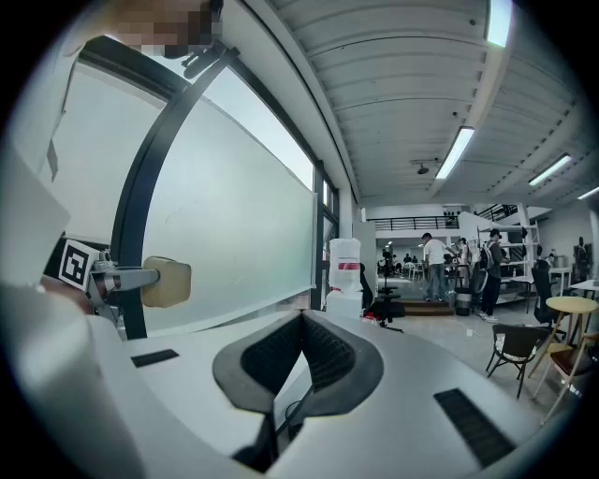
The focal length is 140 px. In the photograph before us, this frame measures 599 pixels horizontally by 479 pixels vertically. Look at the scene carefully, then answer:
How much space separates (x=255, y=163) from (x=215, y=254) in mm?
682

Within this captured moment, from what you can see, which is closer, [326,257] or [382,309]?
[382,309]

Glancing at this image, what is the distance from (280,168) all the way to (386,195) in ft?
10.53

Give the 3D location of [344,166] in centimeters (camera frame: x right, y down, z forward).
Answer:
(71.2, -119.1, 215.6)

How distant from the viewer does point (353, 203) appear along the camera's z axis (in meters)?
2.88

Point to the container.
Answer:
(168, 283)

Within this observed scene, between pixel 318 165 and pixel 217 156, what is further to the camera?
pixel 318 165

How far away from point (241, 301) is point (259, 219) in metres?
0.57

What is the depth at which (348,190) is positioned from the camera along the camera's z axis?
8.652 feet

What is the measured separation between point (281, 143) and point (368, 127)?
1241 mm

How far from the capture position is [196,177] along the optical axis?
570mm

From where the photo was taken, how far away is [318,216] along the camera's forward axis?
180.9 centimetres

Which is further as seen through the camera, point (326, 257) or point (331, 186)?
point (331, 186)

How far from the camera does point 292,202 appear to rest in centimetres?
137.5

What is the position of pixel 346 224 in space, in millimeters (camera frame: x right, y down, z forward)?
(829, -262, 2548)

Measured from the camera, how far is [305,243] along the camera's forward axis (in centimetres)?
161.7

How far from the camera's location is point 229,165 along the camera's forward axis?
74.0 centimetres

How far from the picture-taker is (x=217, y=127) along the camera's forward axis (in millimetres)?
630
